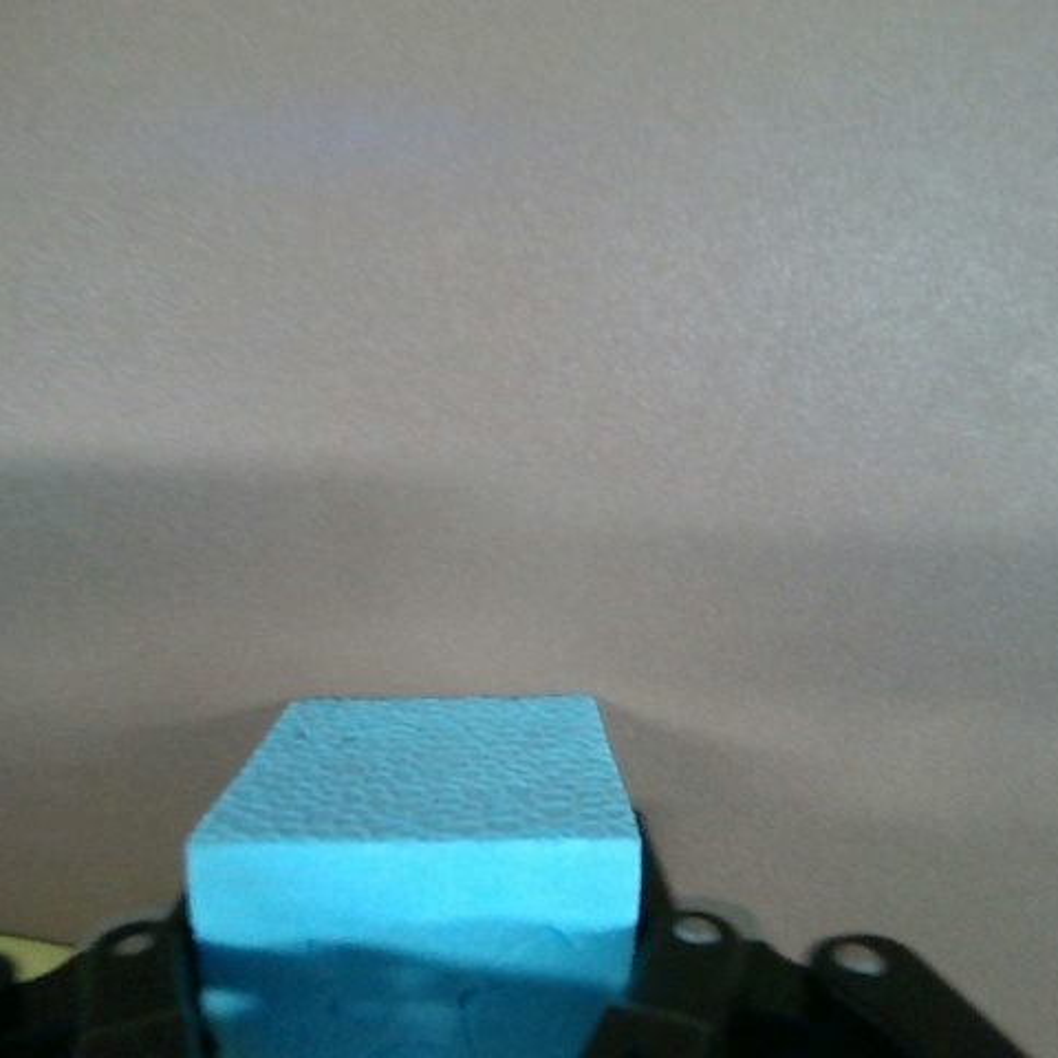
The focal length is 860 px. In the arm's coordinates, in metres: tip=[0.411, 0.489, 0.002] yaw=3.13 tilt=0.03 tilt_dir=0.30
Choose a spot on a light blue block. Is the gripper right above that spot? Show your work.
Light blue block: at (415, 869)
Where the gripper would land: (440, 843)
Offset right in the image ≈ 0.001 m
Offset up in the image ≈ 0.023 m (measured in the arm's xy plane; from this camera angle, the point appears below the landing spot)
Image right, in the arm's axes = (cos(yaw), sin(yaw)) = (cos(3.13), sin(3.13)) = (-1.000, 0.012)
Image up, in the arm's axes = (-sin(yaw), cos(yaw)) = (-0.012, -1.000)
Move = offset right × image right + offset up × image up = 0.001 × (-1.000, 0.012) + 0.023 × (-0.012, -1.000) = (-0.001, -0.023) m
New position = tip + move = (0.411, 0.489) + (-0.001, -0.023) = (0.410, 0.466) m
Length of the move = √((-0.001)² + (-0.023)²) = 0.023 m
Lined up (within 0.02 m)? 0.023 ≥ 0.02, so no
